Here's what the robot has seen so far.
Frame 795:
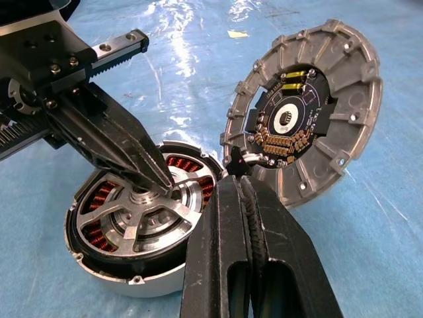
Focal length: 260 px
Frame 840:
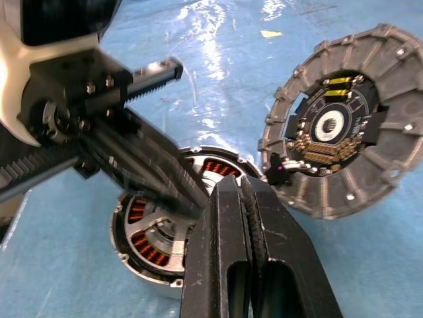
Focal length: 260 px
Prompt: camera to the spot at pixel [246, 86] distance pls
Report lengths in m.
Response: 0.280

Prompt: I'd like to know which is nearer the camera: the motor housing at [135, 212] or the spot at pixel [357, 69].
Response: spot at pixel [357, 69]

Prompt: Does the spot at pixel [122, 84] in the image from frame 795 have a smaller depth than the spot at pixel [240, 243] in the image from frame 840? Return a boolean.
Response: False

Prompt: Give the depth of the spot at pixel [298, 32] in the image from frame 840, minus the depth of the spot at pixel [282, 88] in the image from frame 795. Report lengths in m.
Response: 0.192

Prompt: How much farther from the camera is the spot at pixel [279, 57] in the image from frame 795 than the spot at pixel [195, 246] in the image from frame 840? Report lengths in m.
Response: 0.077

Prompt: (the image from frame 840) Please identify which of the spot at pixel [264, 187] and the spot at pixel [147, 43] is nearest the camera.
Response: spot at pixel [264, 187]

